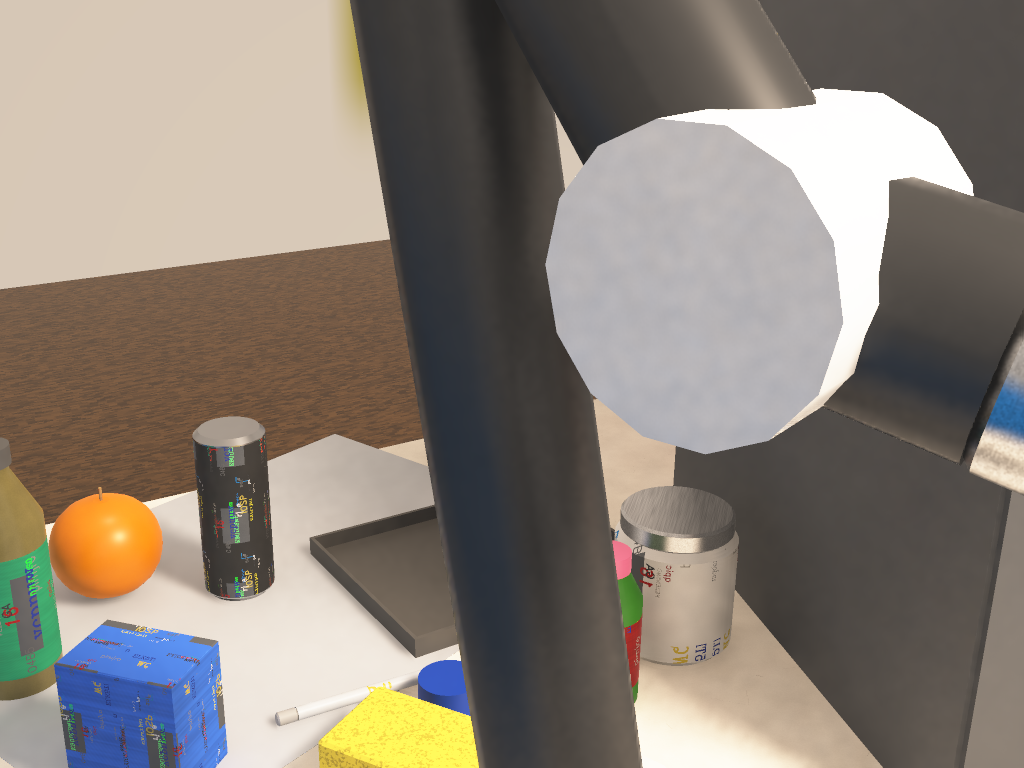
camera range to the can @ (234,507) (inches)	34.6
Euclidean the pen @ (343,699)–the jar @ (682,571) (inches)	9.5
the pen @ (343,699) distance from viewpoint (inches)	30.7
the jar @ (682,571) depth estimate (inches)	31.6
